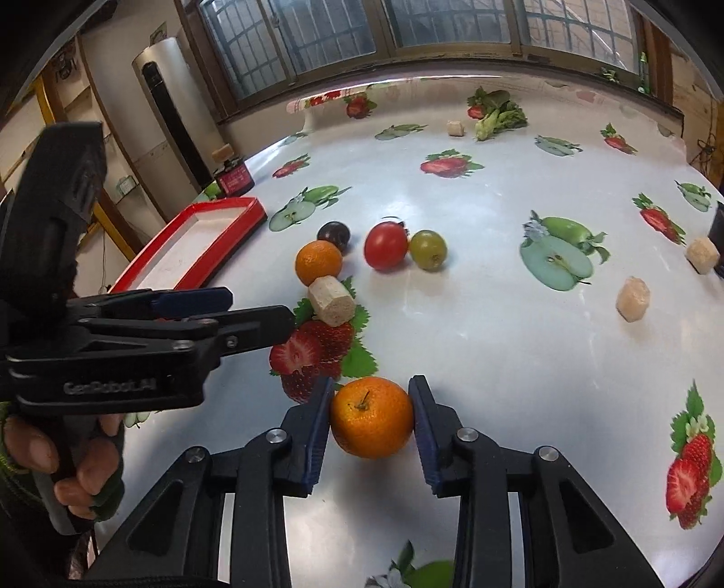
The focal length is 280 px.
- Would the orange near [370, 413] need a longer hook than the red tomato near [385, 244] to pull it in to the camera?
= no
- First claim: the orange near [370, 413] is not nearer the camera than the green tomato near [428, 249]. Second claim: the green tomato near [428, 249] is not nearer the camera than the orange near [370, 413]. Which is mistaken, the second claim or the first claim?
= the first claim
